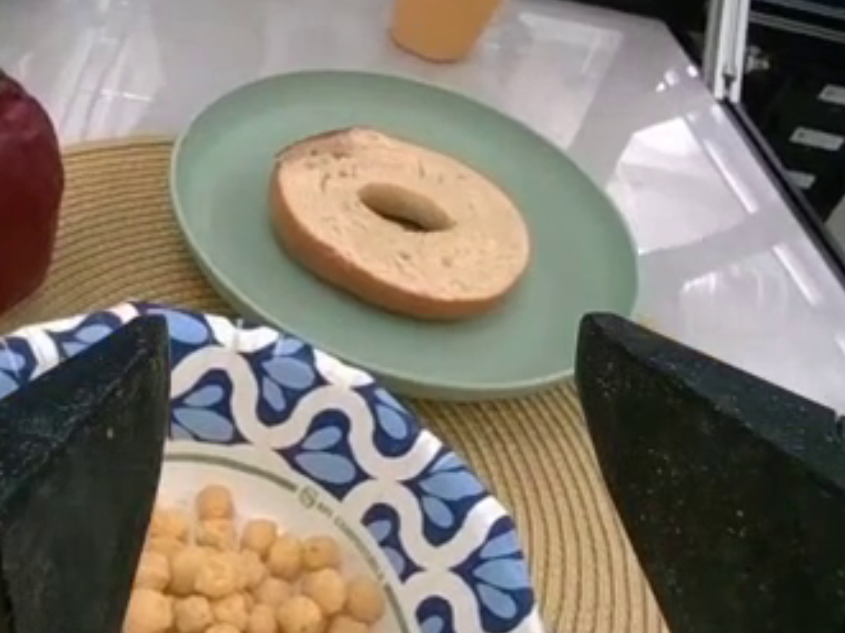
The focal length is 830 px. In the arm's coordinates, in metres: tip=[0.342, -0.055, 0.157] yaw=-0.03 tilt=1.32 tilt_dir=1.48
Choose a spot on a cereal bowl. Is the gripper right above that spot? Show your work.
Cereal bowl: pixel (320, 483)
Going straight down, the gripper lands: below the picture
Gap right in the picture ≈ 0.024 m
Gap up in the picture ≈ 0.075 m
Picture right, in the arm's axes = (cos(yaw), sin(yaw)) = (cos(-0.03), sin(-0.03)) = (1.000, -0.030)
Picture up, in the arm's axes = (-sin(yaw), cos(yaw)) = (0.030, 1.000)
Move = gap right * picture right + gap up * picture up = 0.024 * (1.000, -0.030) + 0.075 * (0.030, 1.000) = (0.026, 0.074) m
Goal = tip + move = (0.342, -0.055) + (0.026, 0.074) = (0.368, 0.019) m
Distance to move = sqrt(0.026^2 + 0.074^2) = 0.078 m
Lined up (within 0.02 m)? 0.078 >= 0.02, so no
